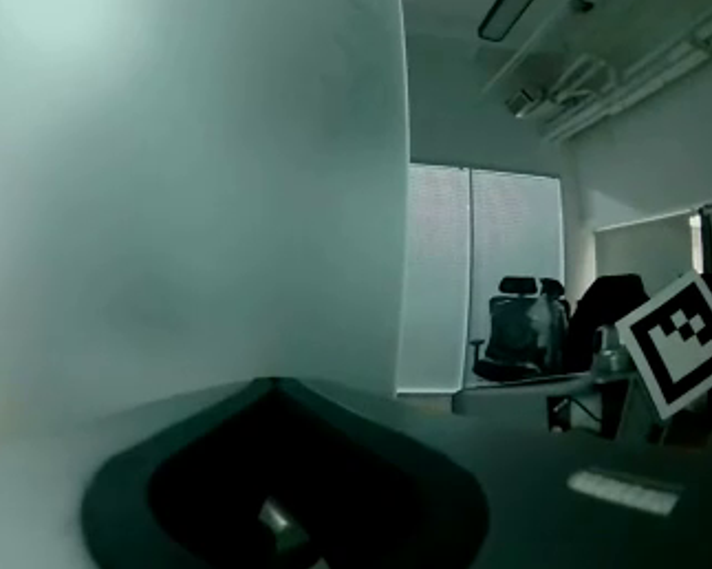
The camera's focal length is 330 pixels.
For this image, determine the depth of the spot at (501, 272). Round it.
The spot at (501, 272) sits about 311 cm away.
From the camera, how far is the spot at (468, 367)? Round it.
Estimated at 309 cm.
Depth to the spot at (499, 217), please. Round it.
The depth is 308 cm.
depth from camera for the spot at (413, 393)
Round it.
The spot at (413, 393) sits about 305 cm away.
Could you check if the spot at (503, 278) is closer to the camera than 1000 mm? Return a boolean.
False
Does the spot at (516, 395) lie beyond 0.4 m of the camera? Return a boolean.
False
